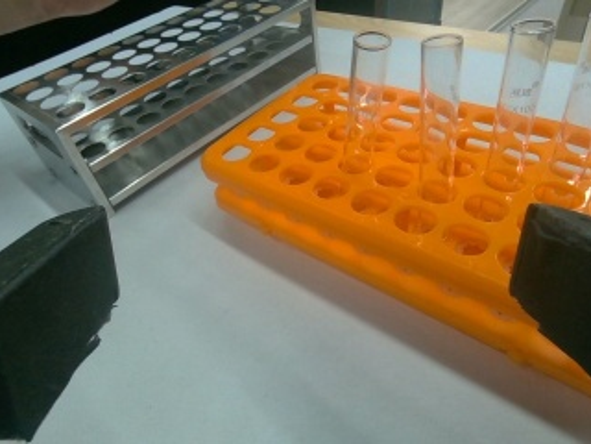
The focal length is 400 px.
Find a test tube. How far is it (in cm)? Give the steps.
Location: (532, 32)
Edge pixels: (499, 100), (535, 107)
Size in the image = √((535 - 499)² + (107 - 100)²) = 37 px
Physical size ≈ 1.4 cm
Depth = focal length · physical size / size in the image = 400 · 1.4 / 37 = 15.1 cm
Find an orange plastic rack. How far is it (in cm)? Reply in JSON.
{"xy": [429, 250], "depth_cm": 16.4}
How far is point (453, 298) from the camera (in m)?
0.170
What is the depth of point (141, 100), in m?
0.305
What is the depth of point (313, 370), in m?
0.185
